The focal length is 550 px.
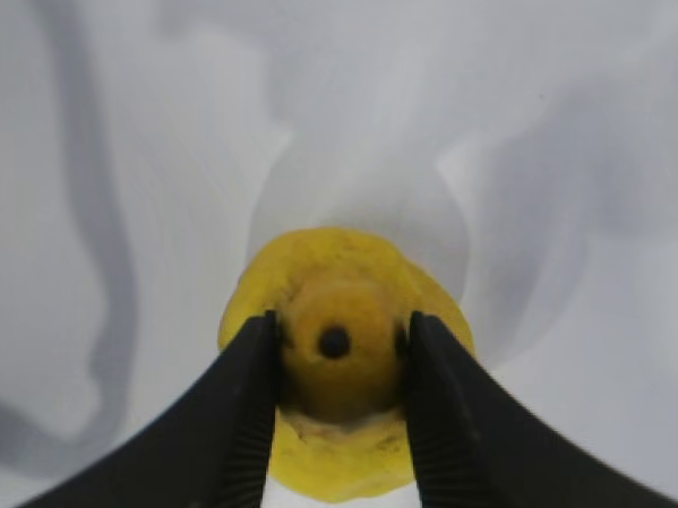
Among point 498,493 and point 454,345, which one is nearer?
point 498,493

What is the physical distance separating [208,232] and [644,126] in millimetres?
149

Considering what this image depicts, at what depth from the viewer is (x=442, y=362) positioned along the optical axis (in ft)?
0.314

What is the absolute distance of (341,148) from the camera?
0.613ft

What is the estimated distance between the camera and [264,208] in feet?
0.623

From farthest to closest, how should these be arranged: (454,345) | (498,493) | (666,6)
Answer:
1. (666,6)
2. (454,345)
3. (498,493)

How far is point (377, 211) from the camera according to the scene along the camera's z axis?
0.618 ft

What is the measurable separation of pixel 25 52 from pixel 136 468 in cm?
17.2

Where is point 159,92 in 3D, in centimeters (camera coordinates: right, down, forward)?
(-6.1, -5.5, 18.7)

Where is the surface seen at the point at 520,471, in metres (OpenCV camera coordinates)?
(0.022, 0.026, 0.067)

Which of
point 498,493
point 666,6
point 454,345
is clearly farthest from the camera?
point 666,6

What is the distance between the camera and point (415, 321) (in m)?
0.112

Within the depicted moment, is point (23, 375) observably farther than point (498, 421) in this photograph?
Yes

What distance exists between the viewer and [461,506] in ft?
0.256

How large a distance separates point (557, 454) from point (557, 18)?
0.505ft

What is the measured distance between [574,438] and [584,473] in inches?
5.66

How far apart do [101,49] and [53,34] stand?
17mm

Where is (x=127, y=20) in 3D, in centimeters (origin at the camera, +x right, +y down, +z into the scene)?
(-7.1, -7.8, 18.6)

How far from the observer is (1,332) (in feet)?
0.651

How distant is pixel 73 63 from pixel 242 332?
13.2cm

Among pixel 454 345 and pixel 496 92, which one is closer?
pixel 454 345

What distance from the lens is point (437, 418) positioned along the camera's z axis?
0.093 metres

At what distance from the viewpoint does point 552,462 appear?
6.9cm
